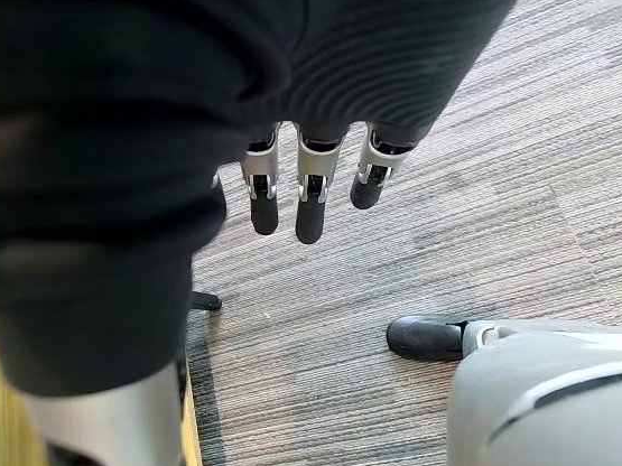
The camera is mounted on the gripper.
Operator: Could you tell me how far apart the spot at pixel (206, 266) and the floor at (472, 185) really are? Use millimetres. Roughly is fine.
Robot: 490
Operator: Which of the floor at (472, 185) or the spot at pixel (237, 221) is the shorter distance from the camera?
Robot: floor at (472, 185)
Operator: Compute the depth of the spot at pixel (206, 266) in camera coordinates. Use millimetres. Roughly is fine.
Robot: 658
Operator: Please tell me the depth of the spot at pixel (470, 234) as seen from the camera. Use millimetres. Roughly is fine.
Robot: 544
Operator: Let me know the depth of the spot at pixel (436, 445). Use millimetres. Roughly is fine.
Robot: 491
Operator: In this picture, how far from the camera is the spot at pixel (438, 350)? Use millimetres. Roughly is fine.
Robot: 503
